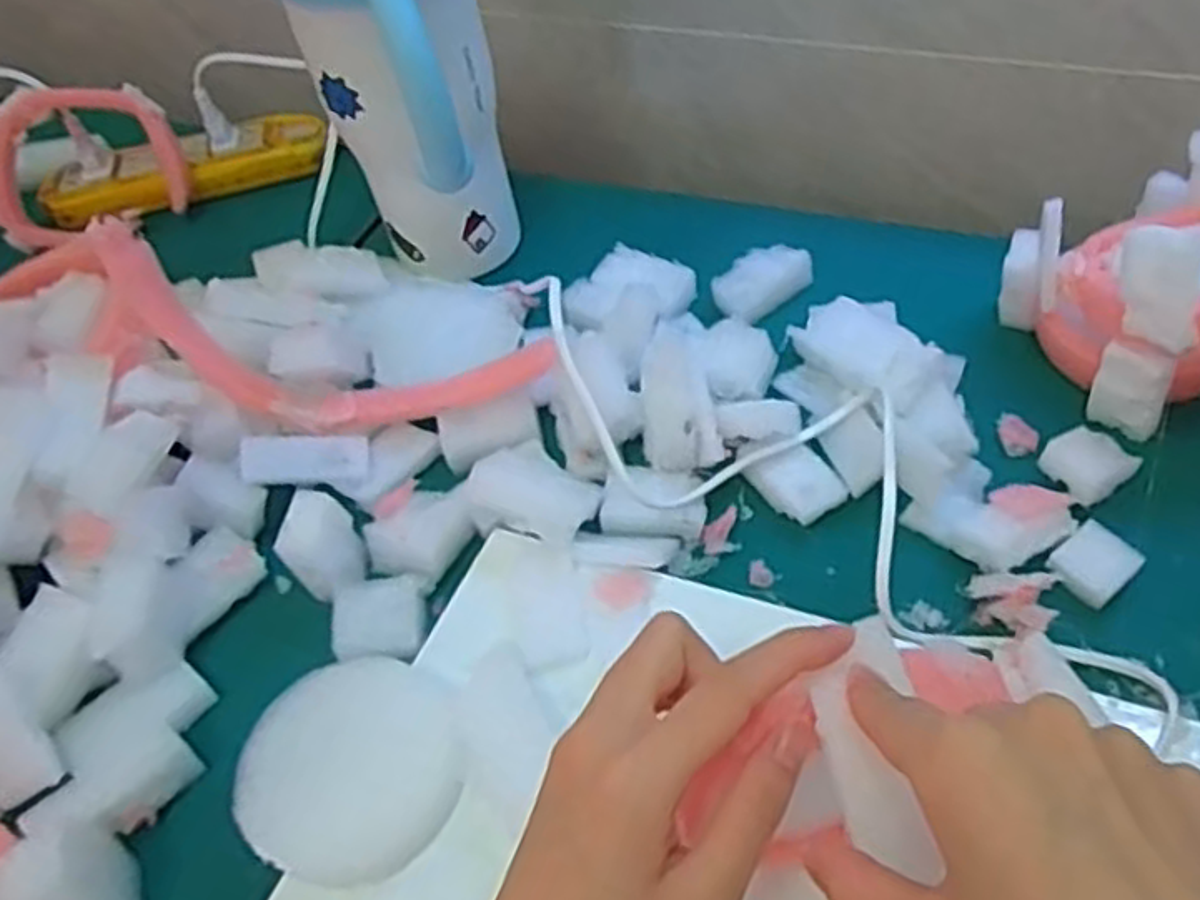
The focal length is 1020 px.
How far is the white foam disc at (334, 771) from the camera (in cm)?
38.4
